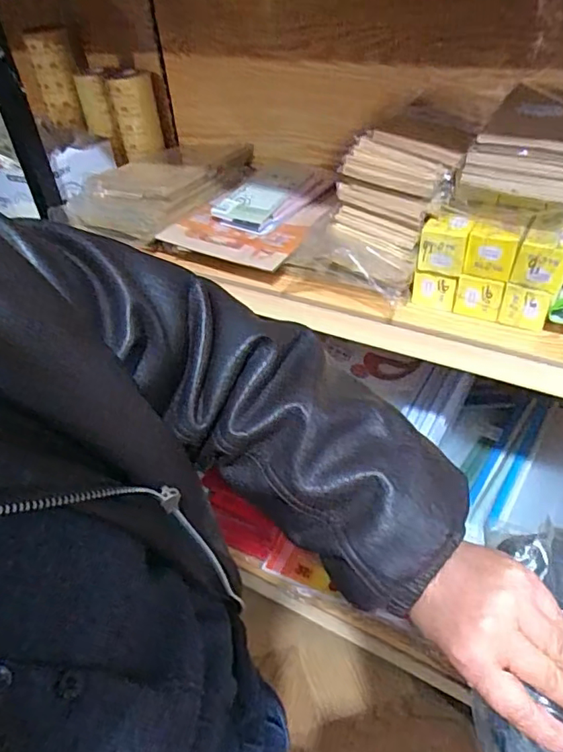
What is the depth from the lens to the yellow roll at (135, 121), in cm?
102.1
